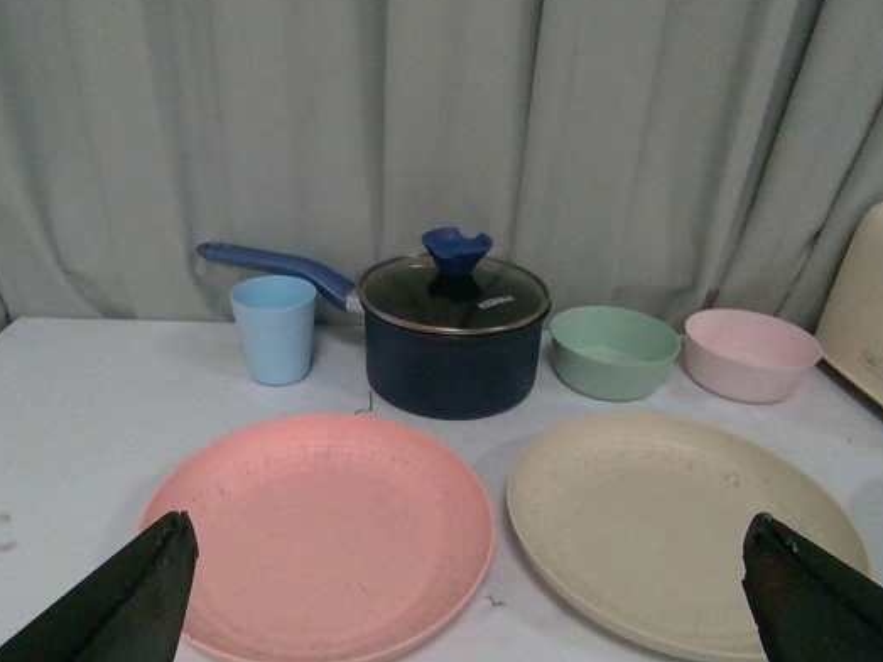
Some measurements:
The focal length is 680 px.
Pulling the beige plate at <633, 509> toward the side edge of the photo it's farthest from: right or left?
A: left
B: right
=> A
Would turning the camera left reduce the error in centring the beige plate at <633, 509>?
A: no
B: yes
=> A
